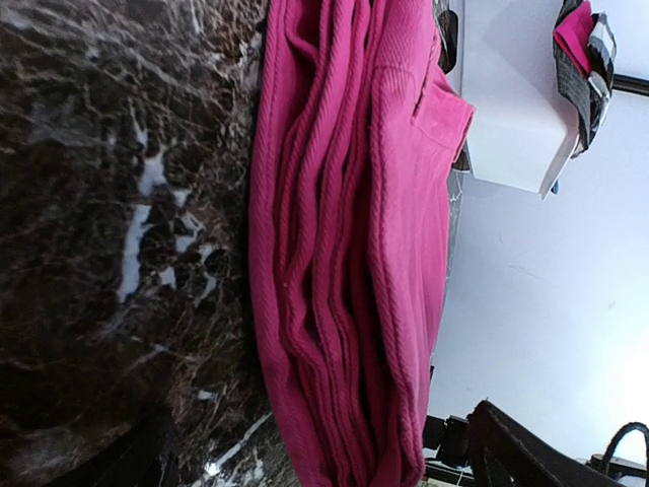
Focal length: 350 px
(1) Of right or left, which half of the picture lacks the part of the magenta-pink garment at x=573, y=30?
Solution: left
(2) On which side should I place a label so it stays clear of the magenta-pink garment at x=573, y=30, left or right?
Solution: left
